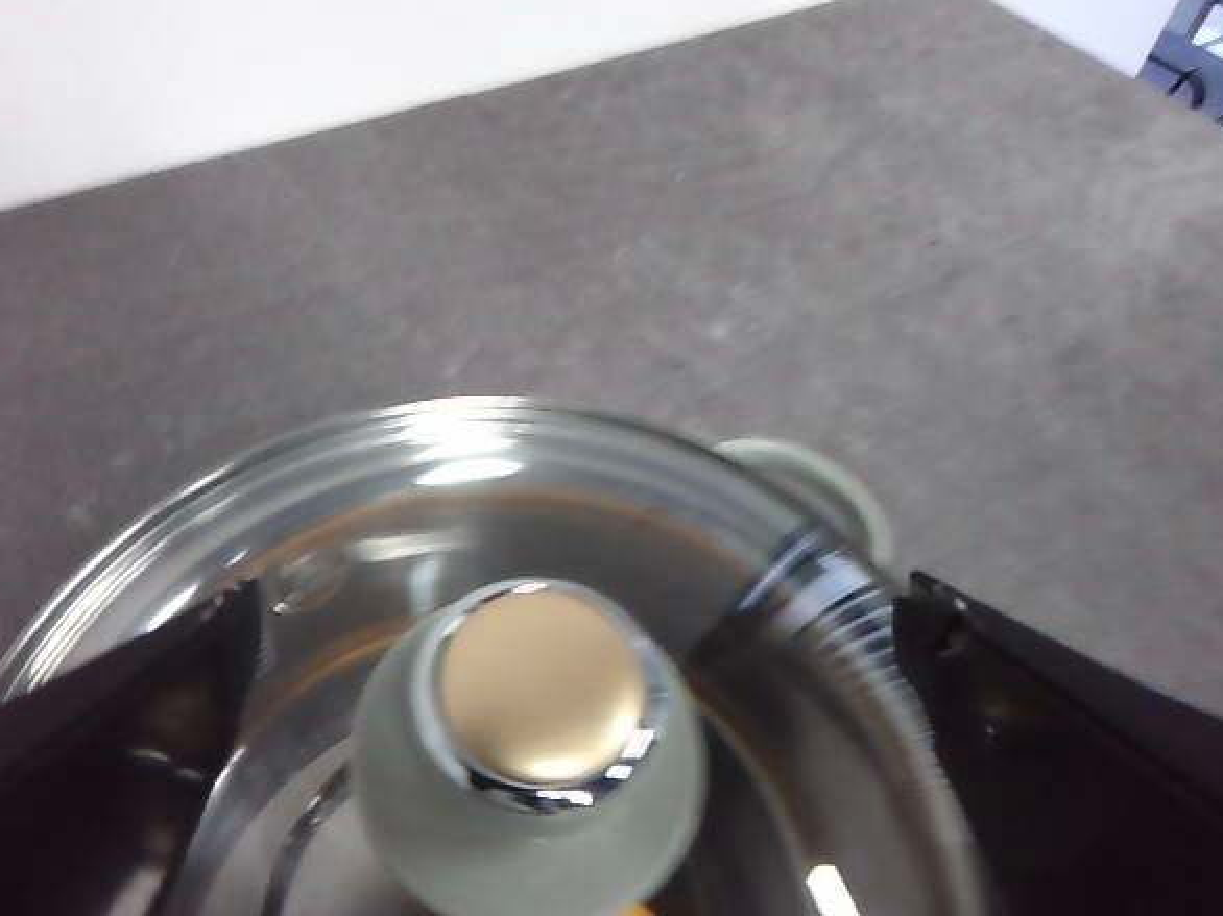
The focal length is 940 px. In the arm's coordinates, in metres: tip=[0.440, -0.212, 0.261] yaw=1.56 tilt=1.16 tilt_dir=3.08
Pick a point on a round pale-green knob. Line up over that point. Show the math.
Round pale-green knob: pixel (531, 752)
Spot straight below the gripper: (555, 776)
Error right in the image ≈ -0.004 m
Error up in the image ≈ 0.004 m
Image right, in the arm's axes = (cos(yaw), sin(yaw)) = (cos(1.56), sin(1.56)) = (0.011, 1.000)
Image up, in the arm's axes = (-sin(yaw), cos(yaw)) = (-1.000, 0.011)
Move = error right * image right + error up * image up = -0.004 * (0.011, 1.000) + 0.004 * (-1.000, 0.011) = (-0.004, -0.004) m
Goal = tip + move = (0.440, -0.212) + (-0.004, -0.004) = (0.436, -0.216) m
Length of the move = sqrt((-0.004)^2 + (-0.004)^2) = 0.006 m
Lined up to begin with (within 0.02 m)? 0.006 < 0.02, so yes
